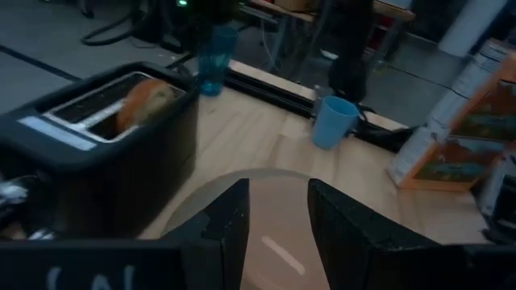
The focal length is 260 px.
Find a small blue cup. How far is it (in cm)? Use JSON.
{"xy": [337, 116], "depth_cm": 54.1}
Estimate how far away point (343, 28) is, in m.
0.550
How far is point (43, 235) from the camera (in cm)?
27.3
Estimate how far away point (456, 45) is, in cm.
475.1
